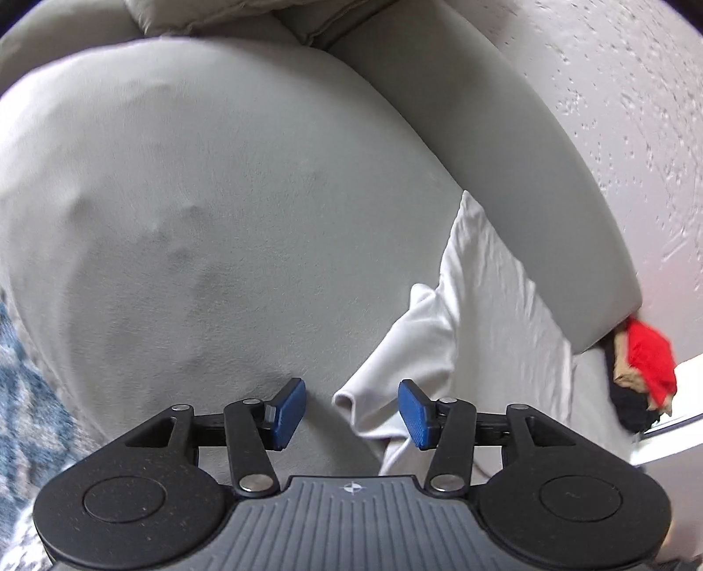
Quick one: depth of the surface at (86,193)?
[A] 10.5 inches [B] 3.7 inches [C] 6.2 inches

C

From this vantage point, how far off is the surface at (196,244)?
[A] 7.4 inches [B] 4.2 inches

A

For this image, determine the depth of the surface at (85,218).
[A] 5.9 inches [B] 12.1 inches

A

How far off is the surface at (610,165) from the surface at (204,204)?
[A] 45.3 inches [B] 22.8 inches [C] 32.1 inches [D] 16.1 inches

C

Looking at this photo, is the surface at (205,271) farther from the camera than the surface at (610,165)?
[A] No [B] Yes

A

